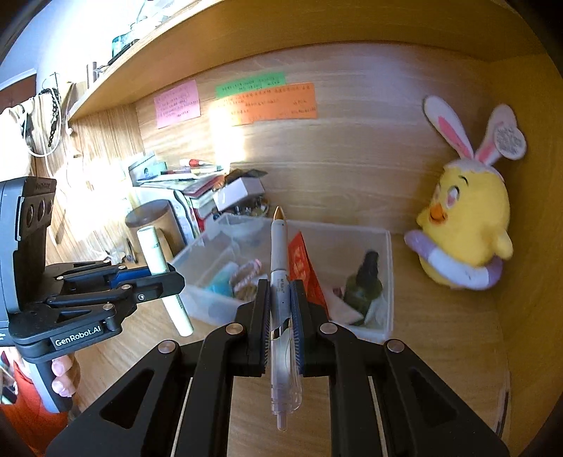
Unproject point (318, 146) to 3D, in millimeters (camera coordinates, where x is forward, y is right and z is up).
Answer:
(349, 70, 151)

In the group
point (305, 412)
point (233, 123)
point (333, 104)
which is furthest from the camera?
point (233, 123)

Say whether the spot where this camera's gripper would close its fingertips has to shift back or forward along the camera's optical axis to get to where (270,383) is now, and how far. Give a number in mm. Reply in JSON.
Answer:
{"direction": "forward", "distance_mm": 56}

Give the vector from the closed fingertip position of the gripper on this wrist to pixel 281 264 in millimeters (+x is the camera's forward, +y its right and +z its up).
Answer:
(3, 1, 18)

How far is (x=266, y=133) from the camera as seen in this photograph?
1.209ft

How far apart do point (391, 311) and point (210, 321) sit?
0.21 metres

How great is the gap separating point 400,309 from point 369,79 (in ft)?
1.11

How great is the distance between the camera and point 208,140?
41.6 centimetres

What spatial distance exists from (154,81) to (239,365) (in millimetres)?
477

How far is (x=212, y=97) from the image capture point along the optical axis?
0.36 metres

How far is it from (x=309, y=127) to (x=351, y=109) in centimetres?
7.9

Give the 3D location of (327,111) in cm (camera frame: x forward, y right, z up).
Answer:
(31.0, 8.1, 19.9)

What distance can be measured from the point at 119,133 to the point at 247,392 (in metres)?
0.60

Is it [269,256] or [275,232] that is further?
[269,256]

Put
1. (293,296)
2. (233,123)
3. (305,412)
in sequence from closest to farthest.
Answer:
(293,296) → (305,412) → (233,123)

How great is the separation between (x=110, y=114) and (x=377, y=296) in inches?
25.58

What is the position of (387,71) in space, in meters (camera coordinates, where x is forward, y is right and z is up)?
(0.234, 0.169, 0.249)

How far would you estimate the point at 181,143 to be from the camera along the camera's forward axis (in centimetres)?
44.3

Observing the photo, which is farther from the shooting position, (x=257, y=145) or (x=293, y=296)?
(x=257, y=145)

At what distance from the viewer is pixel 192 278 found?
0.29 meters

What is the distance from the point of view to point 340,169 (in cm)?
35.6

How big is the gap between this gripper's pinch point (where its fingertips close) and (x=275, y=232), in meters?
0.04

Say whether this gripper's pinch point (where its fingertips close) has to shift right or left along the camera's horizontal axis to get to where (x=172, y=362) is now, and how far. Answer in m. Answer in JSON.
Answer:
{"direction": "left", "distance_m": 0.037}

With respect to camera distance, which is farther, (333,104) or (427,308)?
(333,104)

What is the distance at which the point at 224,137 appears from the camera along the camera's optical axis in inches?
15.80

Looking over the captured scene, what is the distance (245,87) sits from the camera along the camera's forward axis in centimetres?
32.7

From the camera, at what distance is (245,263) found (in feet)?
1.17
